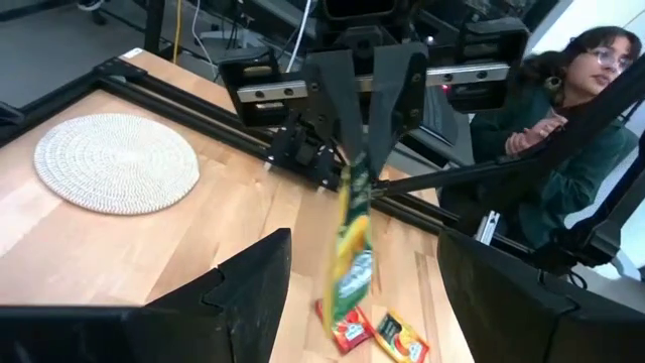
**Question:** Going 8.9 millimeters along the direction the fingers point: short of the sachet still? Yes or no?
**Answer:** yes

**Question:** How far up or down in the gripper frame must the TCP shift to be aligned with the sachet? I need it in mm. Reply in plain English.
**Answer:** The tool-frame vertical offset from the gripper line to the sachet comes out to 14 millimeters down.

